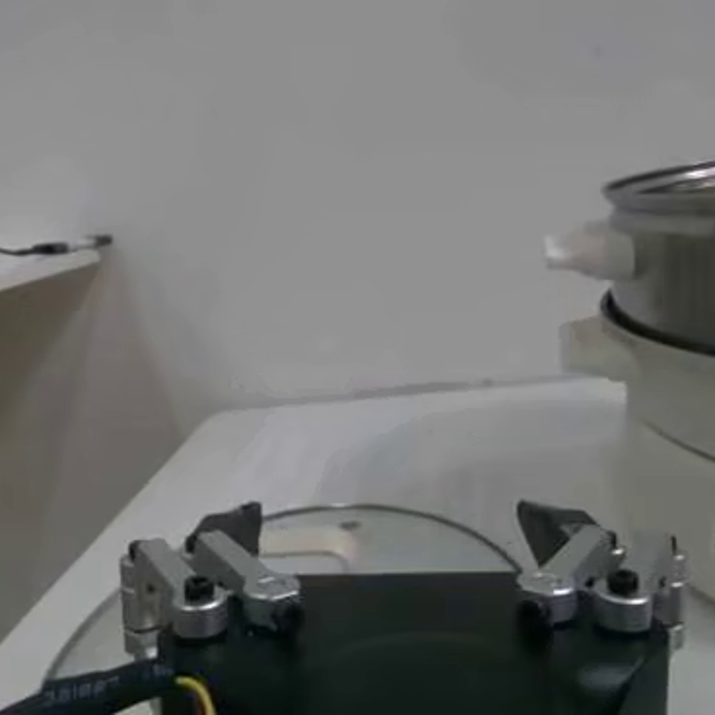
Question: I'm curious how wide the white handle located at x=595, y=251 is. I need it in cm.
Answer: Roughly 4.7 cm.

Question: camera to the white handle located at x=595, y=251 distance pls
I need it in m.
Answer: It's roughly 0.338 m from the lens.

